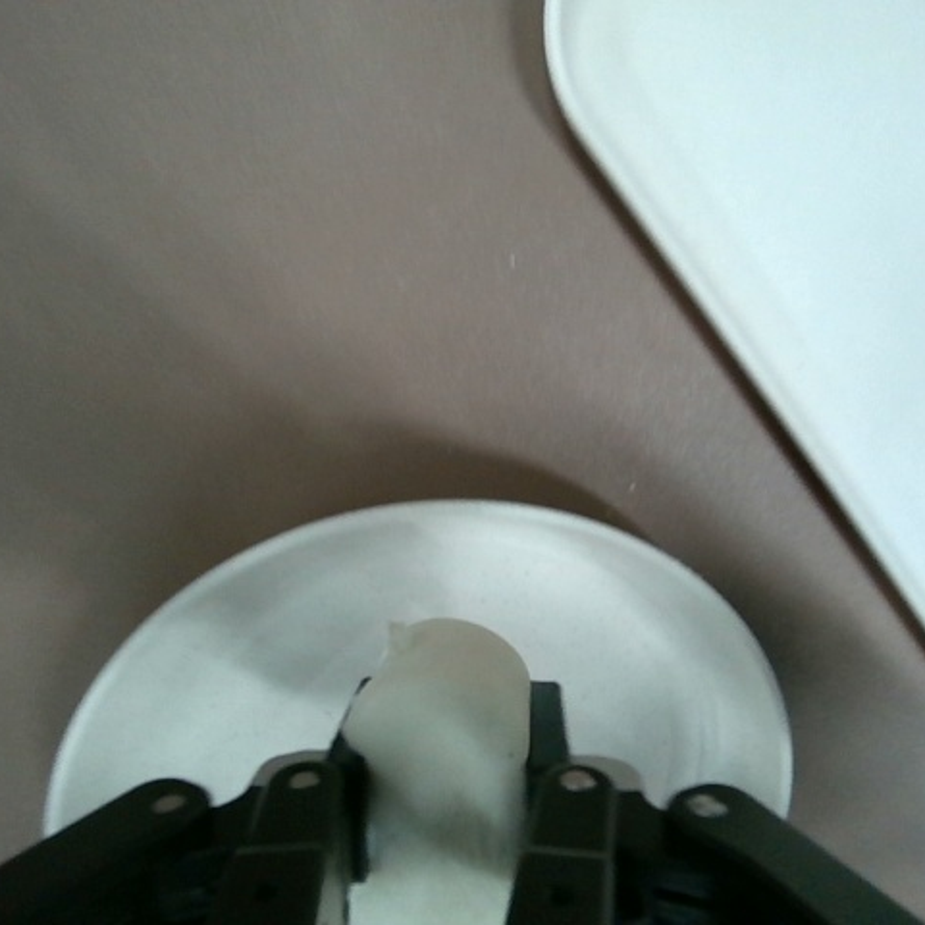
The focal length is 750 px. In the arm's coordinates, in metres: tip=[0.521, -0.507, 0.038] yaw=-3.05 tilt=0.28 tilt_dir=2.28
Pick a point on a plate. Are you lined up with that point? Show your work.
Plate: pixel (654, 619)
Going straight down, the gripper lands at: (441, 652)
Error right in the picture: about 0.057 m
Error up in the picture: about 0.010 m
Picture right, in the arm's axes = (cos(yaw), sin(yaw)) = (cos(-3.05), sin(-3.05)) = (-0.996, -0.091)
Picture up, in the arm's axes = (-sin(yaw), cos(yaw)) = (0.091, -0.996)
Move = error right * picture right + error up * picture up = 0.057 * (-0.996, -0.091) + 0.010 * (0.091, -0.996) = (-0.056, -0.015) m
New position = tip + move = (0.521, -0.507) + (-0.056, -0.015) = (0.465, -0.522) m
Distance to move = sqrt((-0.056)^2 + (-0.015)^2) = 0.058 m
Lined up (within 0.02 m)? 0.058 >= 0.02, so no
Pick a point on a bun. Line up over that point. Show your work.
Bun: pixel (440, 737)
Going straight down, the gripper lands at: (441, 652)
Error right in the picture: about -0.004 m
Error up in the picture: about 0.030 m (measured parallel to the ground, though from here the point appears below the landing spot)
Picture right, in the arm's axes = (cos(yaw), sin(yaw)) = (cos(-3.05), sin(-3.05)) = (-0.996, -0.091)
Picture up, in the arm's axes = (-sin(yaw), cos(yaw)) = (0.091, -0.996)
Move = error right * picture right + error up * picture up = -0.004 * (-0.996, -0.091) + 0.030 * (0.091, -0.996) = (0.007, -0.030) m
New position = tip + move = (0.521, -0.507) + (0.007, -0.030) = (0.528, -0.537) m
Distance to move = sqrt(0.007^2 + (-0.030)^2) = 0.031 m
Lined up before the move (within 0.02 m)? 0.031 >= 0.02, so no
